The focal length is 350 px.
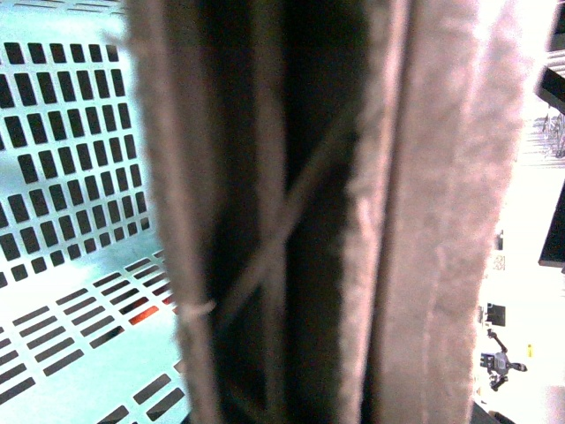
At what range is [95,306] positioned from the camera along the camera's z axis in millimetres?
271

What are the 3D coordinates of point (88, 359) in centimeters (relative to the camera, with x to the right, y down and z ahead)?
(-12.5, 9.2, 22.6)

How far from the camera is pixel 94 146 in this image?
10.93 inches

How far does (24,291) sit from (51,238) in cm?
4.1

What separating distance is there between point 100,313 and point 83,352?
0.039 metres

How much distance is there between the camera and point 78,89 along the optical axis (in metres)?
0.256

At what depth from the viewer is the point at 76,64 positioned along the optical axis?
24.9 centimetres

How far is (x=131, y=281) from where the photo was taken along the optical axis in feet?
0.976

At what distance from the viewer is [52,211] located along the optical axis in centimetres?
26.5

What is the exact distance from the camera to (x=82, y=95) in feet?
0.851

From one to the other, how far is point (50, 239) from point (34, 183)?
0.148ft

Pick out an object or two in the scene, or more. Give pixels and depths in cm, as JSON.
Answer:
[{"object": "slotted basket wall", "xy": [62, 177], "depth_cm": 26.6}]

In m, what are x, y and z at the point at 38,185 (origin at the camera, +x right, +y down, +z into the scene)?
(-0.177, -0.022, 0.254)

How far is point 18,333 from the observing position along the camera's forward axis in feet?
0.790

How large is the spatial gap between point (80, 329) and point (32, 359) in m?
0.033
